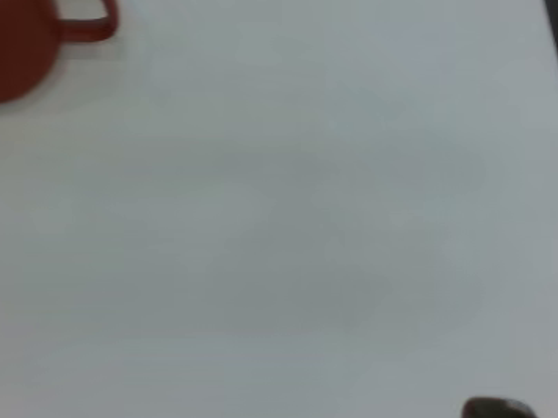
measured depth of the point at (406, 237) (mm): 511
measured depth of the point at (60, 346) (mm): 465
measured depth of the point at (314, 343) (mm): 477
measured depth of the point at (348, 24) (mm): 577
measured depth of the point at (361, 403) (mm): 465
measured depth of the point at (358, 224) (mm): 512
